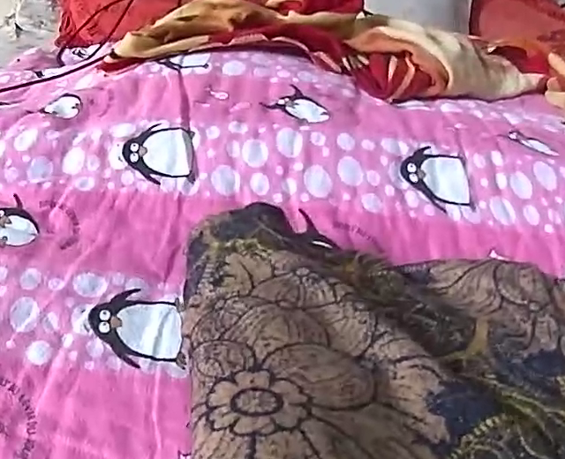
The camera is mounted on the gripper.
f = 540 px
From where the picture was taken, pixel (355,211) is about 343 millimetres away.
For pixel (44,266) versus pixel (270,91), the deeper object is pixel (270,91).
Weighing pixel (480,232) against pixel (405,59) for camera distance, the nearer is pixel (480,232).
